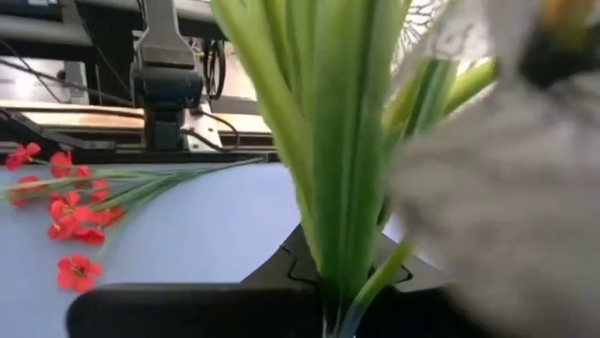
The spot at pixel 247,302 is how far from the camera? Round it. I'd estimate 3 cm.
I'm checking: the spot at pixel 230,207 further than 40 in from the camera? no
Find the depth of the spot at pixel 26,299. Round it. Estimated at 25 cm.
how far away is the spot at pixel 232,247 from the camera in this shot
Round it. Around 35 cm.
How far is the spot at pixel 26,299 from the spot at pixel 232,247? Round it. That's roughly 18 cm.
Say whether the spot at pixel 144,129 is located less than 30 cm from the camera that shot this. no
